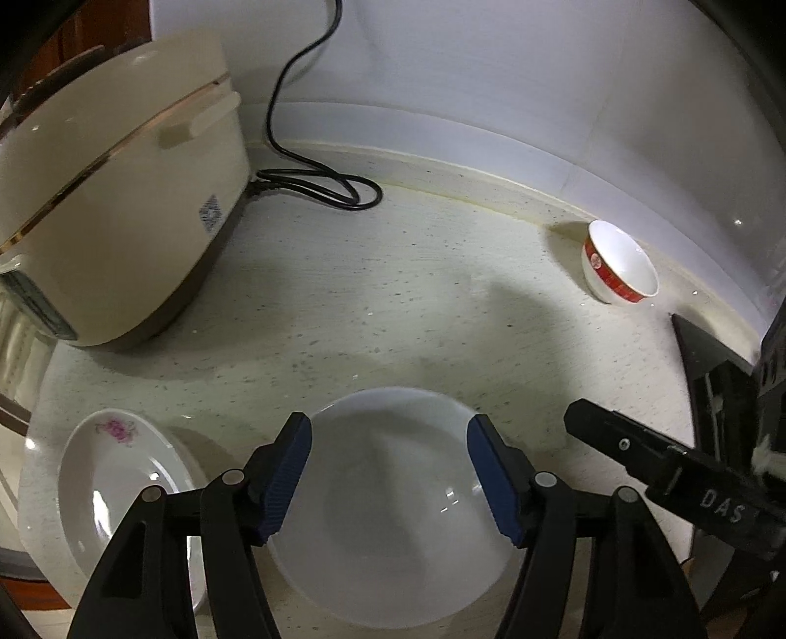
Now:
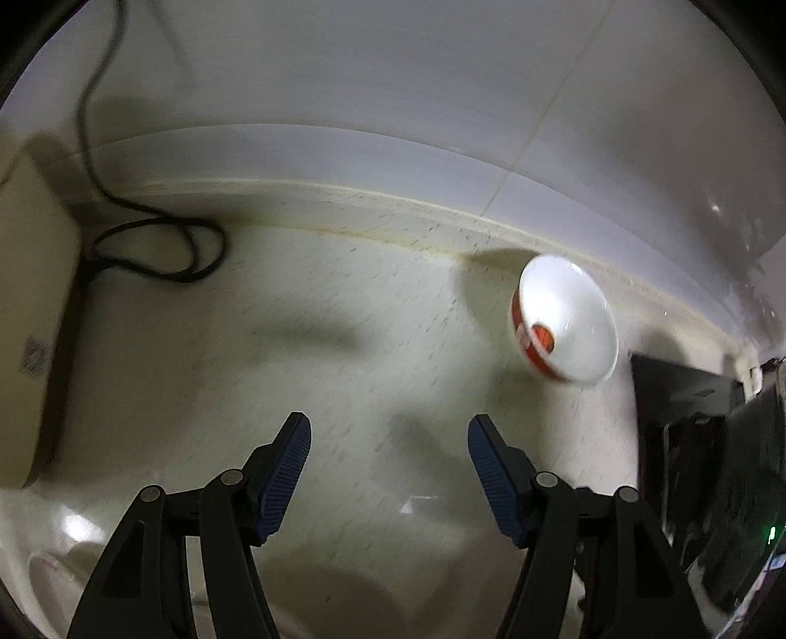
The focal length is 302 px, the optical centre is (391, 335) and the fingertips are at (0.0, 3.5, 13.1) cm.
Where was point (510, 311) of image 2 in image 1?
[584, 251]
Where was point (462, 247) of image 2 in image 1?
[545, 219]
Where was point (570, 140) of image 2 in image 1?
[611, 146]
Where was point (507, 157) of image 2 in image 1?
[573, 156]
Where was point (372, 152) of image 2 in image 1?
[490, 145]
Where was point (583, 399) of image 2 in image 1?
[639, 333]
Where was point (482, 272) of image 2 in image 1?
[560, 238]
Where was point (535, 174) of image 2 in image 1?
[593, 170]
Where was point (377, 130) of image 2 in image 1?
[495, 132]
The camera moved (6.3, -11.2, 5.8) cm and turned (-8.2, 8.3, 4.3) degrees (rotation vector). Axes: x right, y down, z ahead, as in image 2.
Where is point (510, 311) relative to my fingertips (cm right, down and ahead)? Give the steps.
Same point in image 1: (584, 251)
Lens distortion: too large to triangulate
Depth ~ 21.2 cm
Right of the camera ~ 8.9 cm
Down from the camera ~ -1.8 cm
Offset = (right, down, depth) - fingertips = (8.9, -1.8, 21.2) - (0.0, 3.5, 13.1) = (8.9, -5.3, 8.1) cm
Between the fingers? no
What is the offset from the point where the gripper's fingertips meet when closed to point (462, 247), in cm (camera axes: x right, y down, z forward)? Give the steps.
Same point in image 1: (545, 219)
Lens distortion: too large to triangulate
Depth ~ 23.0 cm
Right of the camera ~ 5.7 cm
Down from the camera ~ -7.0 cm
Offset = (right, down, depth) - fingertips = (5.7, -7.0, 23.0) - (0.0, 3.5, 13.1) = (5.7, -10.5, 9.9) cm
Between the fingers? no
